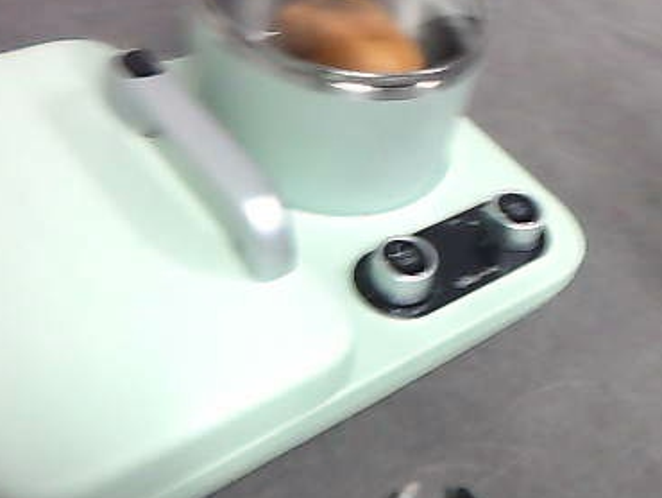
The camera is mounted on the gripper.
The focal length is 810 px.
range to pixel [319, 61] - 16.9 in
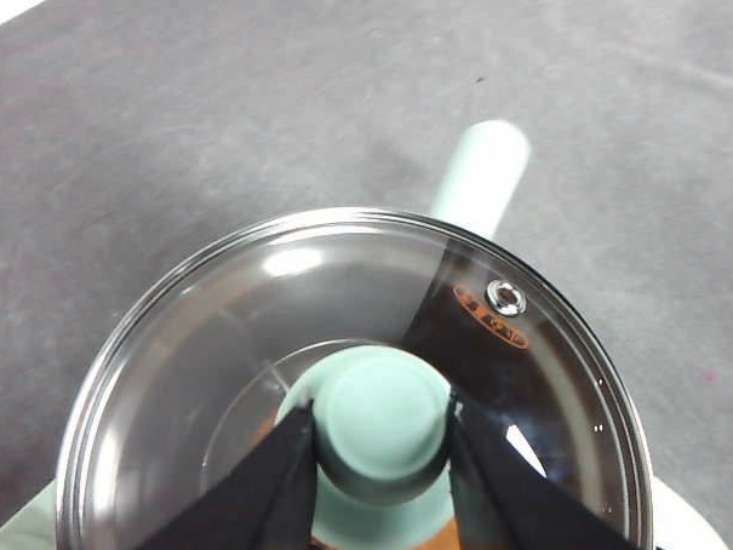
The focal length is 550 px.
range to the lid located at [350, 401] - 4.4 in
